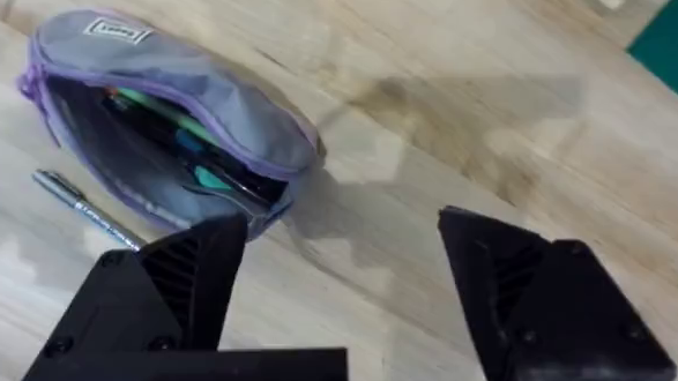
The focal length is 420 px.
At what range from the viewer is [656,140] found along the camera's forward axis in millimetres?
336

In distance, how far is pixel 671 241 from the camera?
0.35 metres

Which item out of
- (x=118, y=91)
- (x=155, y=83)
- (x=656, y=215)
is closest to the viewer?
(x=155, y=83)

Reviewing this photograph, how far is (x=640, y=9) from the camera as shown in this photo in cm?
31.8

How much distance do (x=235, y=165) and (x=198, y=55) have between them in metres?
0.08

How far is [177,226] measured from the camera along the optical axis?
284 mm

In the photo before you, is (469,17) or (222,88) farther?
(469,17)

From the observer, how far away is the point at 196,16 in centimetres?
34.3

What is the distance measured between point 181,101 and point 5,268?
11.08 inches

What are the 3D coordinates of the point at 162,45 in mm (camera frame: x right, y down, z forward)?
(-125, -103, 300)

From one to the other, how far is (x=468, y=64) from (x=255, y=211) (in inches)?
7.97

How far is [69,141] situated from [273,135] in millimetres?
128

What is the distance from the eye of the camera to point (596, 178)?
1.131ft

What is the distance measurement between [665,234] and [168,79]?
40.3cm

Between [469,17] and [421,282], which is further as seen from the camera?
[421,282]

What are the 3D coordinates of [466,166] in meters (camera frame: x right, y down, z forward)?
(0.105, -0.020, 0.350)

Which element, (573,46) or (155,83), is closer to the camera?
(155,83)

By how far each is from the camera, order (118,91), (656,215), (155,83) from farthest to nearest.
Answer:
(656,215) > (118,91) > (155,83)

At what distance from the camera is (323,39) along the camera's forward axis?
339 millimetres

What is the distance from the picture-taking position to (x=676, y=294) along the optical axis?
14.10 inches

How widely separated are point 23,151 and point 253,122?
9.78 inches

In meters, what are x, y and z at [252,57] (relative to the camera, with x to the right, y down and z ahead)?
(-0.071, -0.109, 0.346)

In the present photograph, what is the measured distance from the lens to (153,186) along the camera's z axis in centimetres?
30.2
